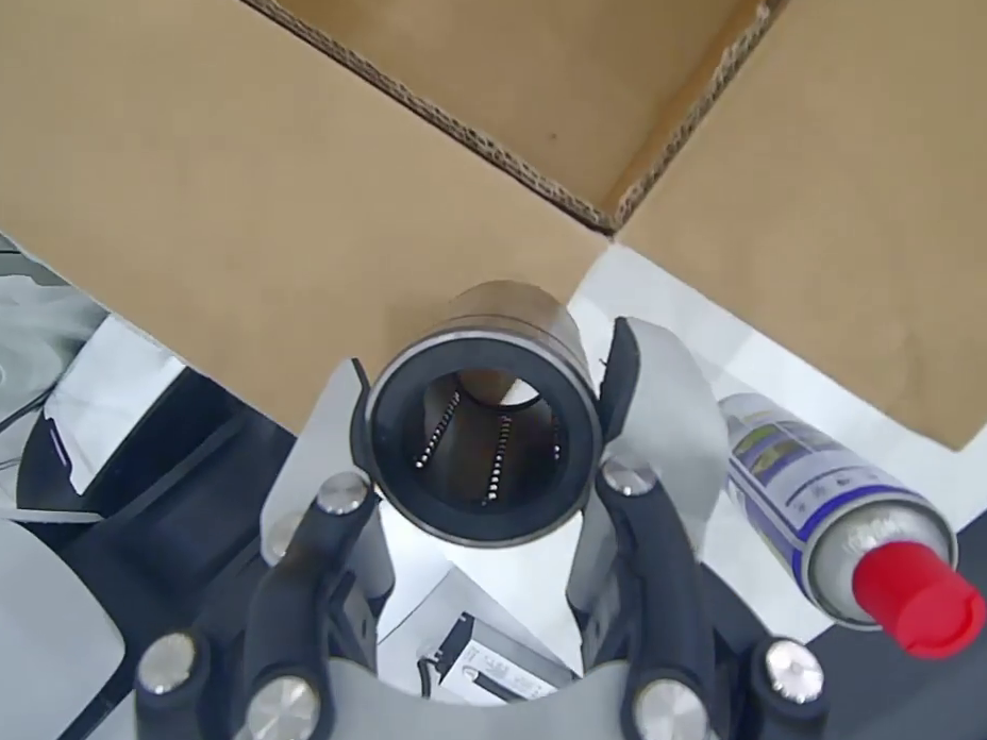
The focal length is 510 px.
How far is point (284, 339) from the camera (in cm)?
19.9
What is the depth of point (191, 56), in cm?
18.0
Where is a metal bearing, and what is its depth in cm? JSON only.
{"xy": [515, 322], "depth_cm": 10.5}
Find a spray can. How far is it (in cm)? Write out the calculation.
Pixel: (791, 488)
Edge pixels: (801, 592), (880, 468)
Size in the image = sqrt((880 - 801)^2 + (592 - 468)^2) = 147 px
True size ≈ 6.5 cm
Depth = focal length * true size / size in the image = 510 * 6.5 / 147 = 22.6 cm
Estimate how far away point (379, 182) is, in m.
0.185
